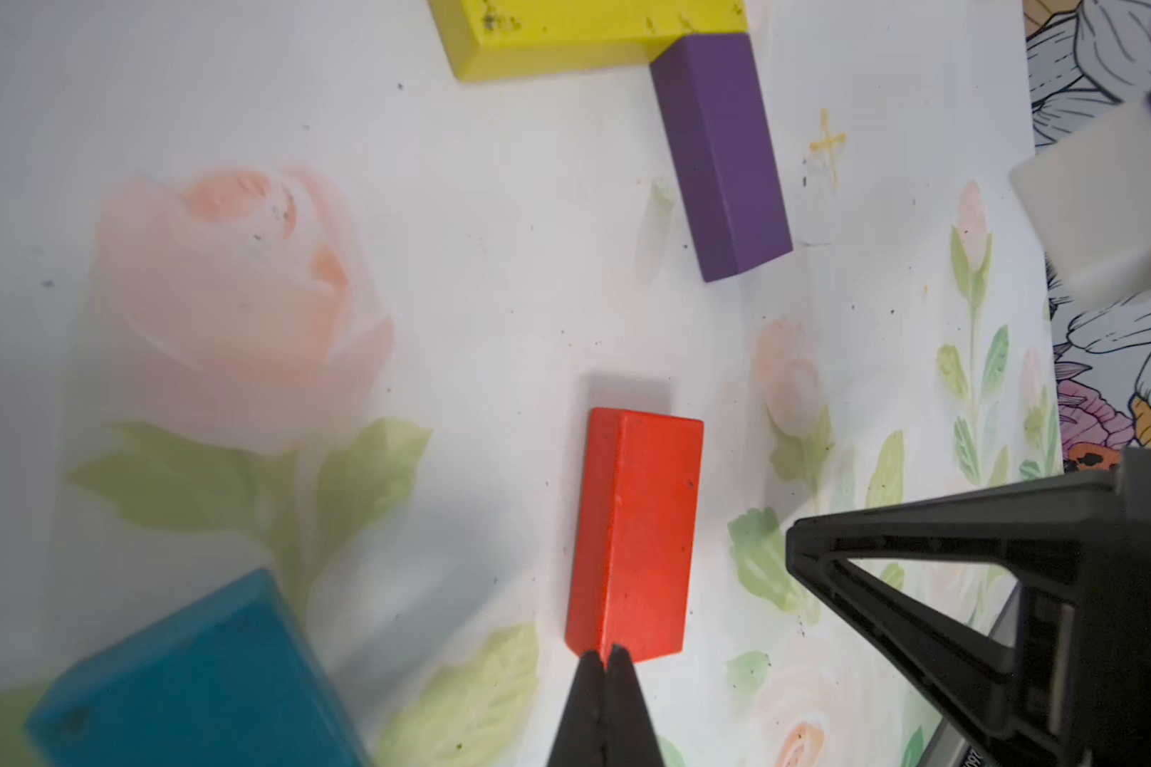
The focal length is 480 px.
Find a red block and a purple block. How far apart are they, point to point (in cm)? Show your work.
Red block: pixel (641, 473), depth ≈ 12.1 cm
Purple block: pixel (707, 87), depth ≈ 12.9 cm
Difference in the image plane ≈ 9.8 cm
Depth difference = 12.9 - 12.1 = 0.8 cm
Straight-line distance = √(difference in the image plane² + depth difference²) = √(9.8² + 0.8²) = 9.8 cm
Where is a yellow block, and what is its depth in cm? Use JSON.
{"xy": [508, 34], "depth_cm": 9.8}
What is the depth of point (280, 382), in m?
0.09
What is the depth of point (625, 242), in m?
0.13
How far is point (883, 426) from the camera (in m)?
0.22
